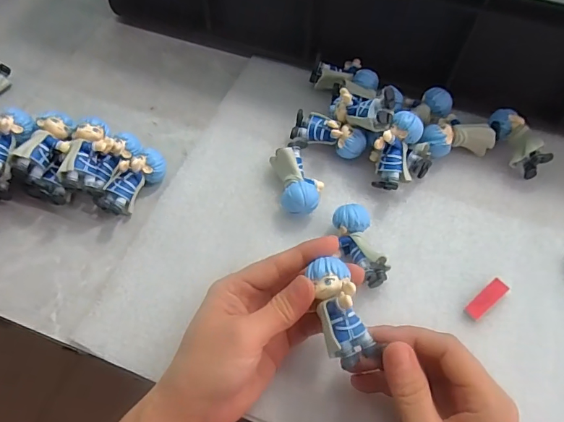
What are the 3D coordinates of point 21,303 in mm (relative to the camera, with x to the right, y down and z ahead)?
(-188, 67, 311)

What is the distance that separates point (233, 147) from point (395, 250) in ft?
0.535

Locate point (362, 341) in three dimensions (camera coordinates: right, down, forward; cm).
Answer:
(4.6, 7.5, 24.6)

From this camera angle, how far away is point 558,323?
0.304 meters

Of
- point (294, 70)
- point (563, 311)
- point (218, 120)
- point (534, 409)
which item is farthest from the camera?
point (294, 70)

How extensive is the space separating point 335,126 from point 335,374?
18.9cm

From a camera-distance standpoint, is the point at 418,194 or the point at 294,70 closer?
the point at 418,194

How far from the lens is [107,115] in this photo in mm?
405

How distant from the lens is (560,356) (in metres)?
0.293

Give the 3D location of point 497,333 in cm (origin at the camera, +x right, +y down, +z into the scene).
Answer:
(15.0, 8.5, 30.0)

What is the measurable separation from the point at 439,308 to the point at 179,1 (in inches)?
14.52

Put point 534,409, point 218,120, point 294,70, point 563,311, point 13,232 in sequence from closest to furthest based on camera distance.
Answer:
point 534,409 → point 563,311 → point 13,232 → point 218,120 → point 294,70

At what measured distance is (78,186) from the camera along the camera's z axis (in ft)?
1.062

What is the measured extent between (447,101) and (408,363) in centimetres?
24.9

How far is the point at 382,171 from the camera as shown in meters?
0.354

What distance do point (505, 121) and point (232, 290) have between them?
0.279 metres

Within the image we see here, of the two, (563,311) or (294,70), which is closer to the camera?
(563,311)

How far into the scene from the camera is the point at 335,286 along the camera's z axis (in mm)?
249

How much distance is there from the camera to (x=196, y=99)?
0.419m

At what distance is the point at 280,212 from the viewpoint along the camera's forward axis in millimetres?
350

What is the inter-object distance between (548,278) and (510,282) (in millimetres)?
31

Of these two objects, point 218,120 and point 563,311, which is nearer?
point 563,311

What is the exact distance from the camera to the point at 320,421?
0.270m
